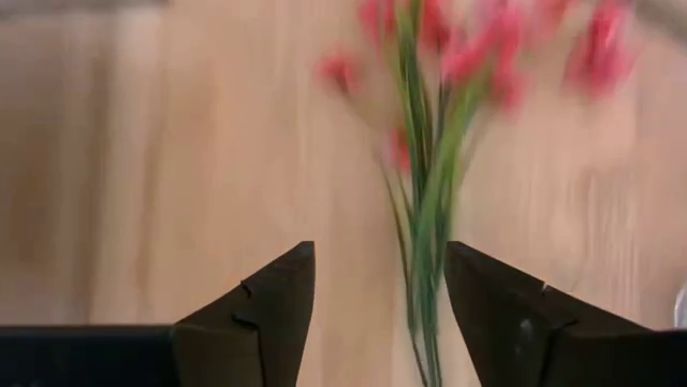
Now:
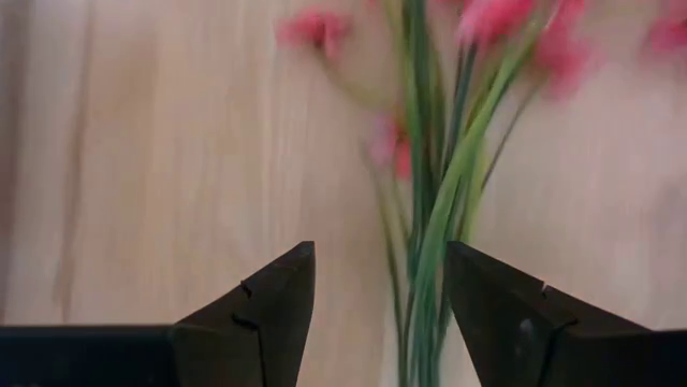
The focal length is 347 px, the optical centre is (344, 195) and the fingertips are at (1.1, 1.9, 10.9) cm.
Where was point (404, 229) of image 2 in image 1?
[408, 214]
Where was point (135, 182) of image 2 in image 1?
[201, 186]
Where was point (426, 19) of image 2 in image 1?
[417, 60]
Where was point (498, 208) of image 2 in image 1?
[474, 195]
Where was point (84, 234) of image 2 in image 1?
[159, 232]
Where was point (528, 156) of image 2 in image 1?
[492, 157]
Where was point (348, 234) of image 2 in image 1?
[367, 223]
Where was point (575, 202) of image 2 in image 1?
[526, 187]
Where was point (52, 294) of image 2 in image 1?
[132, 282]
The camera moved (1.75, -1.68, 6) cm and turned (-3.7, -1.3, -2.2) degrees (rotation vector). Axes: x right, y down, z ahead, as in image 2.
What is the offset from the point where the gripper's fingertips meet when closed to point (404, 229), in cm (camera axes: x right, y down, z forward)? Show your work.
Match in image 1: (408, 214)
Lens distortion: small
Corrected for the turn = (408, 214) rotated by (3.7, 1.3, 2.2) degrees = (416, 194)
Disparity in y = 194 - 229 = -35 px
Pixels from centre = 194 - 195 = -1 px
Depth = (focal length * move down - pixels from centre * move ahead) / disparity = (347 * (-1.68) - (-1) * 6) / (-35) = (-582.96 - (-6)) / (-35) = -576.96 / (-35) = 16.5 cm
Right of the camera = (x - centre x) * depth / focal length = (404 - 344) * 16.5 / 347 = 2.9 cm
Down from the camera = (y - centre y) * depth / focal length = (229 - 195) * 16.5 / 347 = 1.6 cm
From the fingertips = (right, down, depth) - fingertips = (2.9, 1.6, 16.5) - (1.1, 1.9, 10.9) = (1.8, -0.3, 5.6) cm
Would the fingertips close on that exact spot? no
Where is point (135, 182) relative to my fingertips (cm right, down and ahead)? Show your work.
Match in image 1: (201, 186)
Lens distortion: small
Corrected for the turn = (201, 186) rotated by (3.7, 1.3, 2.2) degrees = (210, 158)
Disparity in x = 210 - 135 = 75 px
Pixels from centre = 210 - 344 = -134 px
Depth = (focal length * move right - pixels from centre * move ahead) / disparity = (347 * 1.75 - (-134) * 6) / 75 = (607.25 - (-804)) / 75 = 1411.25 / 75 = 18.8 cm
Right of the camera: about -11.5 cm
Down from the camera: about -0.7 cm
From the fingertips = (right, down, depth) - fingertips = (-11.5, -0.7, 18.8) - (1.1, 1.9, 10.9) = (-12.6, -2.6, 7.9) cm
Would the fingertips close on that exact spot? no
